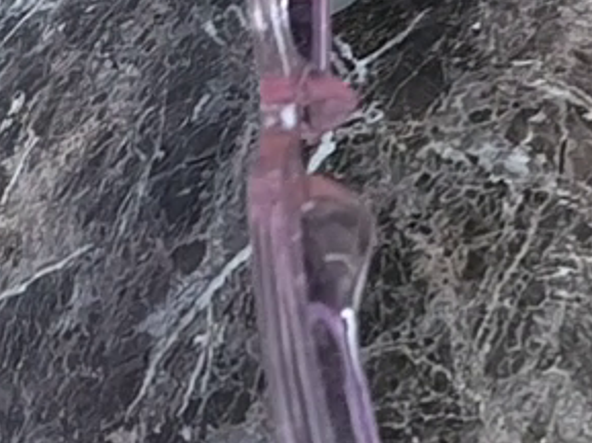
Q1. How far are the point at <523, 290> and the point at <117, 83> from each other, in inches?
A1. I get 9.5 in.

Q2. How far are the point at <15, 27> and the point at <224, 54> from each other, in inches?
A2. I get 6.9 in.

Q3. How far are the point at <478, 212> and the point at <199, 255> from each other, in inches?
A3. I get 4.8 in.

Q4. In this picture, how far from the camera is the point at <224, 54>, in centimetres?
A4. Its depth is about 35.8 cm.

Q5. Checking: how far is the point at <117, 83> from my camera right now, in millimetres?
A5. Maybe 374 mm.

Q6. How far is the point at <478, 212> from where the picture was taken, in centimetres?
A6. It's about 27.4 cm away.

